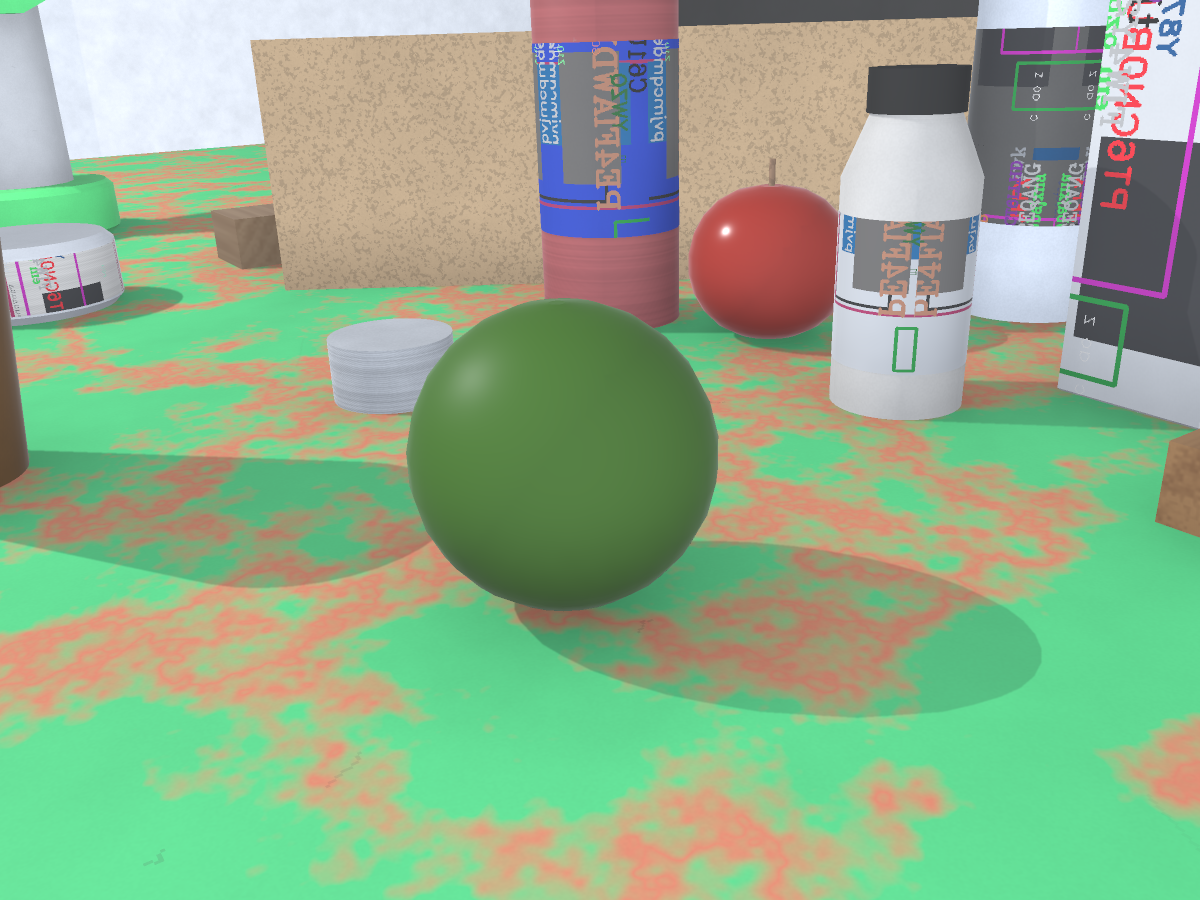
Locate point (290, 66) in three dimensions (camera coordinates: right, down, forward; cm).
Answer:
(-14.7, -18.3, 50.3)

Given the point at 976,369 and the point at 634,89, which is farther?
the point at 634,89

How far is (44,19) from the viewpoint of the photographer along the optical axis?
8.798 feet

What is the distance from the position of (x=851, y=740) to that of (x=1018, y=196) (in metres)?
0.31

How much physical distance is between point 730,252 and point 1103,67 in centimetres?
13.7

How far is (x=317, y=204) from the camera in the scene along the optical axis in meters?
0.53

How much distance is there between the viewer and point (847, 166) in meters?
0.33

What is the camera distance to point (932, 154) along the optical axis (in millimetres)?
311

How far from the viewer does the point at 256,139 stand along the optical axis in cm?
314.9

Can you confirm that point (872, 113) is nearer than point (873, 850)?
No

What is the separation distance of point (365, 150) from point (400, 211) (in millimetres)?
33

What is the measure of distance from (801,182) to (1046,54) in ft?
0.45

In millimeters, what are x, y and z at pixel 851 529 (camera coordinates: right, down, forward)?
(63, 20, 266)

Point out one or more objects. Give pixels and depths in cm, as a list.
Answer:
- block (247, 236): 59.3 cm
- ball (562, 454): 19.5 cm

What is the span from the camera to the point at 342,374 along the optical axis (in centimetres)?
35.8

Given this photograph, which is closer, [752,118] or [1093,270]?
[1093,270]

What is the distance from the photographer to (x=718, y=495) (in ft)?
0.94

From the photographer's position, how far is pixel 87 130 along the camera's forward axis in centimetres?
281.5
